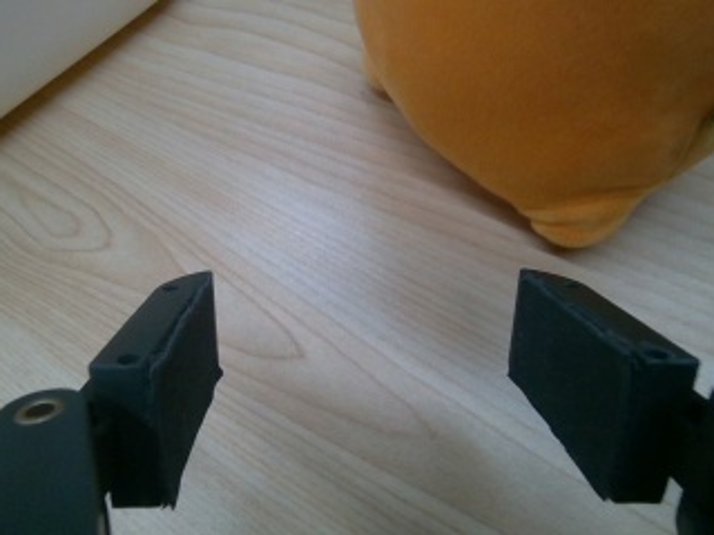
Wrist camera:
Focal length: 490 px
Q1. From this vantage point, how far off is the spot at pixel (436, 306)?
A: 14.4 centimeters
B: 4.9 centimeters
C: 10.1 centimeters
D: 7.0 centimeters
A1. A

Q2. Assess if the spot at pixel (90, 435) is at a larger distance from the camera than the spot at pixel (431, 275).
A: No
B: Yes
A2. A

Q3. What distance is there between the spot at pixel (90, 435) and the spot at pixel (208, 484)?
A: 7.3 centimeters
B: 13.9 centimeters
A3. A

